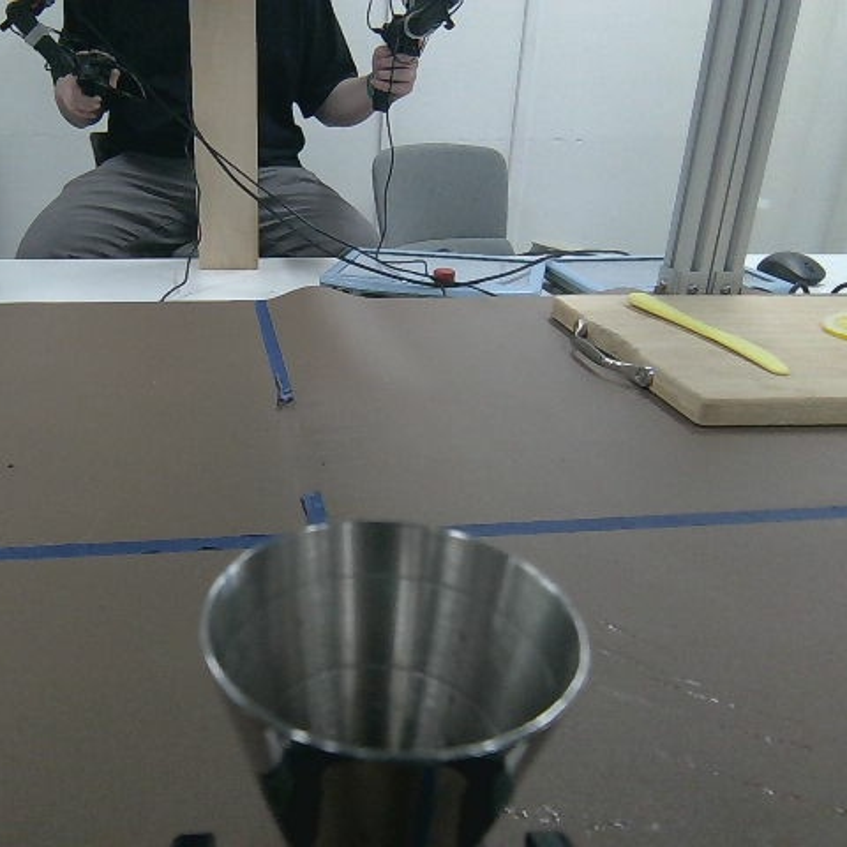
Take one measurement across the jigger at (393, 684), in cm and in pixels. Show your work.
Actual span: about 4.4 cm
Endpoints: (219, 684), (581, 684)
Span in pixels = 581 - 219 = 362 px
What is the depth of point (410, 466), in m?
0.414
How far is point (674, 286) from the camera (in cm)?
72.0
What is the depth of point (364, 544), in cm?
12.6
